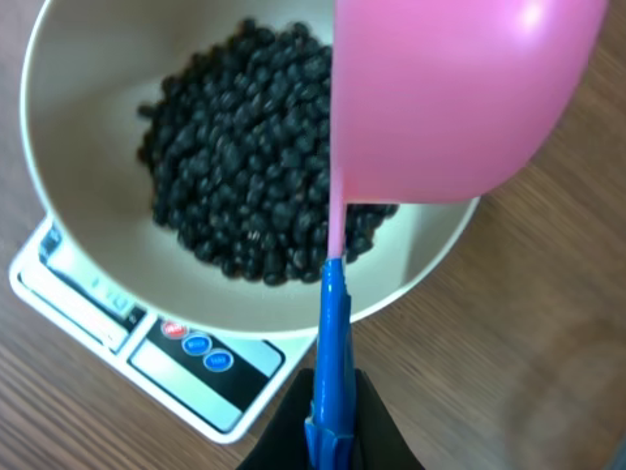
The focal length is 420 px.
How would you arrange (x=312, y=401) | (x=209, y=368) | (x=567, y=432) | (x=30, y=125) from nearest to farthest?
(x=312, y=401) < (x=30, y=125) < (x=209, y=368) < (x=567, y=432)

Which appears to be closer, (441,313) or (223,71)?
(223,71)

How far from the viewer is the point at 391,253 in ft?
0.60

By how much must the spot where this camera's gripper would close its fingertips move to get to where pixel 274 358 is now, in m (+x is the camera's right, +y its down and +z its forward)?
(-0.024, 0.030, 0.129)

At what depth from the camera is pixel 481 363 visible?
0.817 feet

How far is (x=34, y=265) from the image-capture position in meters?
0.23

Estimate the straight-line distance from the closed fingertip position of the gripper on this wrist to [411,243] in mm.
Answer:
96

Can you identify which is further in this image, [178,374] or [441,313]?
[441,313]

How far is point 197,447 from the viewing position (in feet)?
0.80

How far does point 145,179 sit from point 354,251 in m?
0.10

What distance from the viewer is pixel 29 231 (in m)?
0.25

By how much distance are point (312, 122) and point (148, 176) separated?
3.23 inches

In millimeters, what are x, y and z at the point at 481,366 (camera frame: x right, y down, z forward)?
(102, 79, 249)

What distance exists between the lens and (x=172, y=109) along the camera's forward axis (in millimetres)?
206

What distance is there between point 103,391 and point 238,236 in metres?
0.13

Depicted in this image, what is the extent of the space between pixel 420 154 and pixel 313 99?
0.12 meters

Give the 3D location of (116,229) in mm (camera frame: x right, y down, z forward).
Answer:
(-78, -2, 171)

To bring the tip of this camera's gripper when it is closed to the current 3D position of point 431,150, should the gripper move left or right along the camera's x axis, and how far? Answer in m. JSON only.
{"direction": "right", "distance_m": 0.020}

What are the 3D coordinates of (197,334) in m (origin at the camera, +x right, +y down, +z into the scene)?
(-0.060, 0.053, 0.226)

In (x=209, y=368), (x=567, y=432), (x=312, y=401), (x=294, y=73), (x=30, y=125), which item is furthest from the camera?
(x=567, y=432)

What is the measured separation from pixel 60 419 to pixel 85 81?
0.608 feet

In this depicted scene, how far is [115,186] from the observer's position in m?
0.18

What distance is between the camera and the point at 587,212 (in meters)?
0.26

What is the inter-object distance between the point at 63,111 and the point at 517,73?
15.8 centimetres

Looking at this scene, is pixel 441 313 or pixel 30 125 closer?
pixel 30 125

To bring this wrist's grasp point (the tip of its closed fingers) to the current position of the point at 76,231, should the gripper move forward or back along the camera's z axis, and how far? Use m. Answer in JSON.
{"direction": "forward", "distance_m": 0.054}

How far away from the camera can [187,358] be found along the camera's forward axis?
8.91 inches
